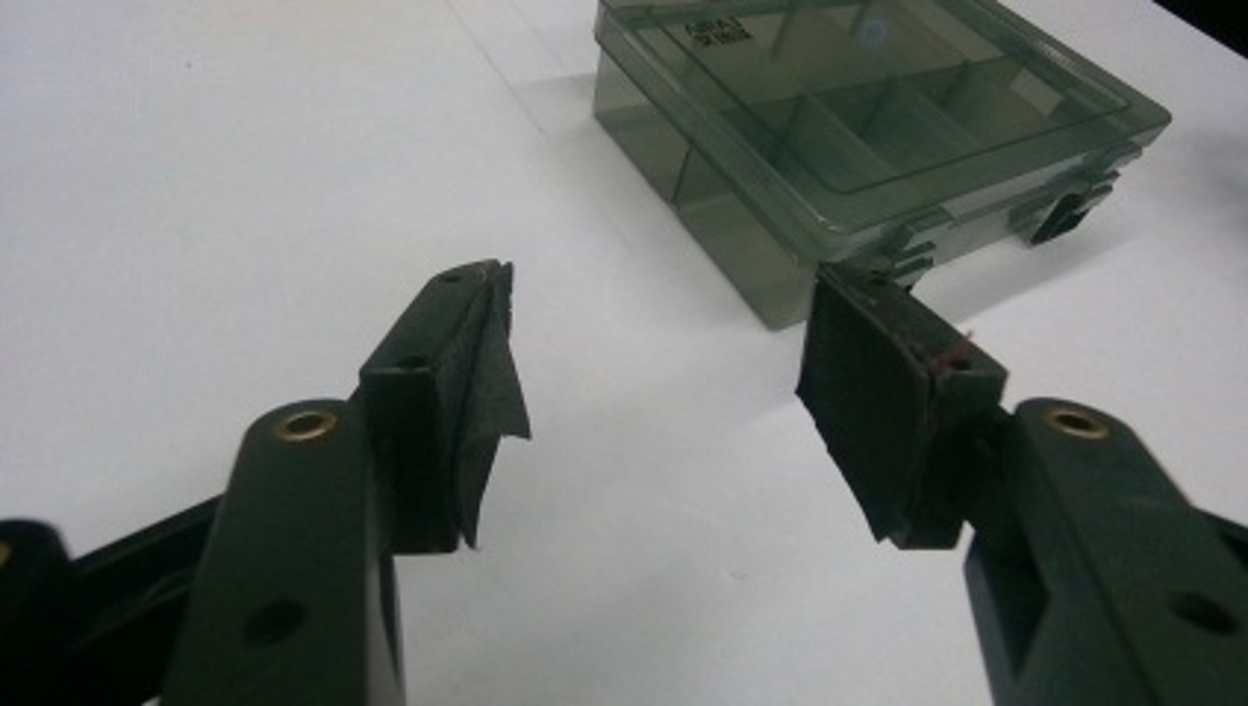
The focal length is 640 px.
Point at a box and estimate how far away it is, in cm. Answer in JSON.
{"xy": [828, 180], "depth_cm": 19.2}
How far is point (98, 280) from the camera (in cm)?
17.5
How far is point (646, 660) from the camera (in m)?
0.147
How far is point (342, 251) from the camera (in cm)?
19.8
